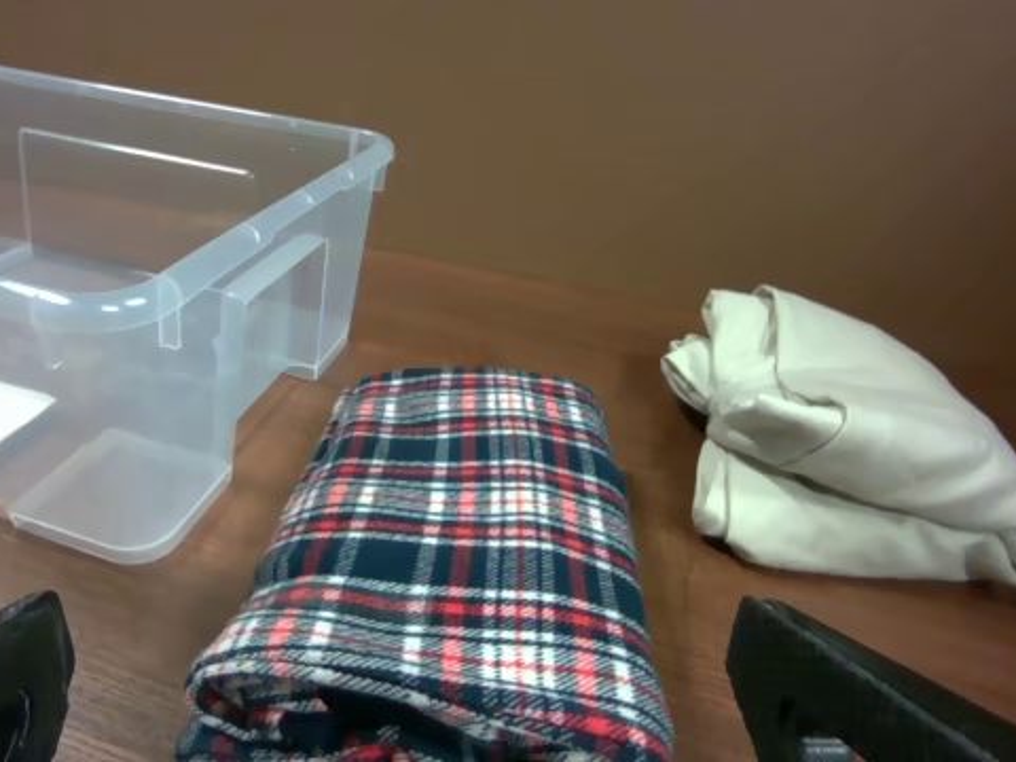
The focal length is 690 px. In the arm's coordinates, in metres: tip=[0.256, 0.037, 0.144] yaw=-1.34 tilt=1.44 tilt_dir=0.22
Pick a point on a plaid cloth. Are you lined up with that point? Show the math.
Plaid cloth: pixel (434, 638)
Spot straight below the gripper: below the image
Gap right in the image: about 0.016 m
Gap up in the image: about 0.074 m
Image right, in the arm's axes = (cos(yaw), sin(yaw)) = (cos(-1.34), sin(-1.34)) = (0.229, -0.973)
Image up, in the arm's axes = (-sin(yaw), cos(yaw)) = (0.973, 0.229)
Move = gap right * image right + gap up * image up = 0.016 * (0.229, -0.973) + 0.074 * (0.973, 0.229) = (0.076, 0.001) m
New position = tip + move = (0.256, 0.037) + (0.076, 0.001) = (0.332, 0.038) m
Length of the move = sqrt(0.076^2 + 0.001^2) = 0.076 m
Lined up (within 0.02 m)? 0.076 >= 0.02, so no
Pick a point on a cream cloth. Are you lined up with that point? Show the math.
Cream cloth: pixel (868, 483)
Spot straight below the gripper: below the image
Gap right in the image: about 0.219 m
Gap up in the image: about 0.179 m
Image right, in the arm's axes = (cos(yaw), sin(yaw)) = (cos(-1.34), sin(-1.34)) = (0.229, -0.973)
Image up, in the arm's axes = (-sin(yaw), cos(yaw)) = (0.973, 0.229)
Move = gap right * image right + gap up * image up = 0.219 * (0.229, -0.973) + 0.179 * (0.973, 0.229) = (0.224, -0.172) m
New position = tip + move = (0.256, 0.037) + (0.224, -0.172) = (0.480, -0.135) m
Length of the move = sqrt(0.224^2 + (-0.172)^2) = 0.282 m
Lined up (within 0.02 m)? 0.282 >= 0.02, so no
